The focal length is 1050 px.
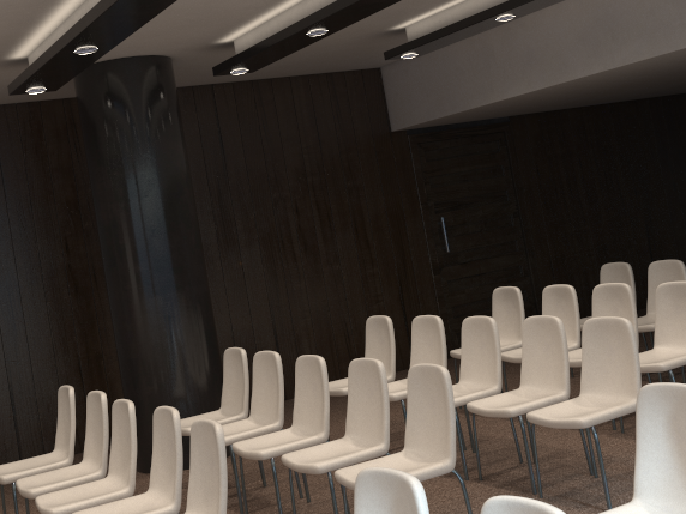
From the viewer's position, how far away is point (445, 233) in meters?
11.3

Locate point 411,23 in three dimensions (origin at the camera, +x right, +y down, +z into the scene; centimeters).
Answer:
(57, -194, 862)

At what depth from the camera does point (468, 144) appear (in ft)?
38.0

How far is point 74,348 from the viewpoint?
9.35 metres

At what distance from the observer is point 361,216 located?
10.9 metres

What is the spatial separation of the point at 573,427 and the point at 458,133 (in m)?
6.38

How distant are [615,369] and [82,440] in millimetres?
5228

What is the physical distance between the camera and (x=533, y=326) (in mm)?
6481

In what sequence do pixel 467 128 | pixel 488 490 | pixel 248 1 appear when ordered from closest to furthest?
1. pixel 488 490
2. pixel 248 1
3. pixel 467 128

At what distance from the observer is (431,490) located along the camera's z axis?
639 cm

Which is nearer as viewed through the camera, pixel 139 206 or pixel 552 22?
pixel 139 206

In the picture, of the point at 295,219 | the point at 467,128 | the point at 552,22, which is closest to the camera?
the point at 552,22

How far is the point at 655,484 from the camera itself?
3995 mm

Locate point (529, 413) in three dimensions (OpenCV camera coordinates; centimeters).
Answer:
(100, 83, 581)

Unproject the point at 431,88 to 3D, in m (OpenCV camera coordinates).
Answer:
(0.87, -1.67, 10.35)

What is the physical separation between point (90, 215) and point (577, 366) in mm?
4587

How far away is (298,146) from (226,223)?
1120 mm

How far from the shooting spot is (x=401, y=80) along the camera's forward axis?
10769 millimetres

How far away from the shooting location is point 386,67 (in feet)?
36.0

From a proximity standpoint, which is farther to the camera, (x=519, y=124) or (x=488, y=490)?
(x=519, y=124)

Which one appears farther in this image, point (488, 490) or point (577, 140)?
point (577, 140)

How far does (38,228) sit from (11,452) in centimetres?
193

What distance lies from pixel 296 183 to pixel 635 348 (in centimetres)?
533
